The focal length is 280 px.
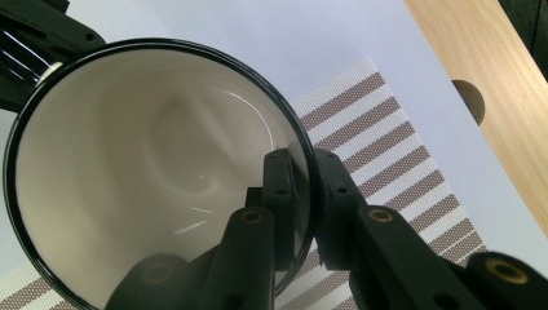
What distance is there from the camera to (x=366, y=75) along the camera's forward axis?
0.22m

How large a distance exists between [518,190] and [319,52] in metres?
0.21

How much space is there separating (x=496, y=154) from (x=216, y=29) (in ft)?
0.86

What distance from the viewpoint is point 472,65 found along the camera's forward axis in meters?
0.25

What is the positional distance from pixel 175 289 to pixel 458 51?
29.3cm

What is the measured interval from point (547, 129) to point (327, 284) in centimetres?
24.2

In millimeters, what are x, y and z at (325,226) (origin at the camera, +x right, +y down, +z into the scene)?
(14, 19, 74)

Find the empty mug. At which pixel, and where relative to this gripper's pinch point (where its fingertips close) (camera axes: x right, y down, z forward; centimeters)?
[147,180], offset (-6.6, 0.5, 1.6)

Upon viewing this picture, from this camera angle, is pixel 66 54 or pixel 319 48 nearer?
pixel 66 54

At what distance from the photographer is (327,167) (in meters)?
0.09

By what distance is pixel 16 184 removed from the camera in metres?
0.07

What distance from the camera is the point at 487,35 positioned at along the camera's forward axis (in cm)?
25.1

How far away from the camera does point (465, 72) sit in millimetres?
248

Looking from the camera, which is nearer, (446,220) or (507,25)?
(446,220)

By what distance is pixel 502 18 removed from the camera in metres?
0.25

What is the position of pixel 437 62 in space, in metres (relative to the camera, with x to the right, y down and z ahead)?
(0.133, -0.075, 0.226)

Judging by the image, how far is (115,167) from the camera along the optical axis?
0.10m

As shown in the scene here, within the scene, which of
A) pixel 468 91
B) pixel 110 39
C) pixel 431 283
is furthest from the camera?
pixel 468 91
